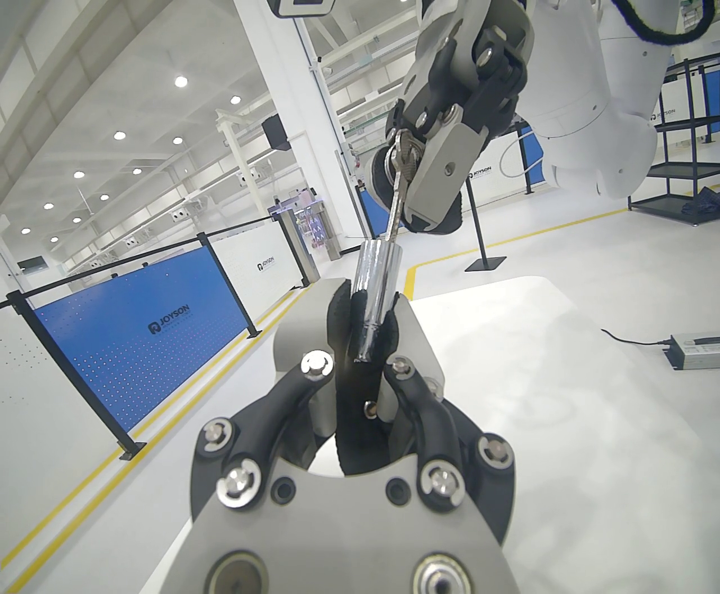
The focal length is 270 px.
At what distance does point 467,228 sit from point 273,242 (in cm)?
273.3

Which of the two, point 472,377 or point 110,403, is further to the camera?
point 110,403

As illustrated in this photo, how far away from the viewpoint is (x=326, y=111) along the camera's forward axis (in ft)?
14.482

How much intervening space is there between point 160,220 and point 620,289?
7.295 meters

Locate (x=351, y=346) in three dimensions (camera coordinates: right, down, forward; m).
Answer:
(0.003, 0.019, 0.113)

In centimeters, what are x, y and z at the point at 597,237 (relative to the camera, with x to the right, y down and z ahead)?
(205.8, -52.3, 207.1)

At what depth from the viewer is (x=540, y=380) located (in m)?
0.362

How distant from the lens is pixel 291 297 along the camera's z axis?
3.828 meters

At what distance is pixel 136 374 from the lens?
1.831 metres

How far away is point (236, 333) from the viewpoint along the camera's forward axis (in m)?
2.783

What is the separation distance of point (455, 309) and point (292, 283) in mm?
3492

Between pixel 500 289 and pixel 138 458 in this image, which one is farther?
pixel 138 458

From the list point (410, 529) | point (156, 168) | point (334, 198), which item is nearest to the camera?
point (410, 529)

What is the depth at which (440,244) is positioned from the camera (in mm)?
3560

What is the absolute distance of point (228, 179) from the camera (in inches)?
227.04

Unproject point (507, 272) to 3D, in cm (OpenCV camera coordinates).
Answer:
(131.8, -23.9, 214.8)

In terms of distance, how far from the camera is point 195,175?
5.778 m

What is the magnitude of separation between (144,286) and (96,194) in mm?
5357

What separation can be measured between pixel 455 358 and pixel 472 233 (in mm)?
3472

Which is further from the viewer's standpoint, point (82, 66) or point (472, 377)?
point (82, 66)

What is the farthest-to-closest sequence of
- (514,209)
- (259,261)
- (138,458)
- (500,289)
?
1. (514,209)
2. (259,261)
3. (138,458)
4. (500,289)

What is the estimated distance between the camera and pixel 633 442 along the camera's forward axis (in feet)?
0.805

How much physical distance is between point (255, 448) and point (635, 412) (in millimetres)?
409
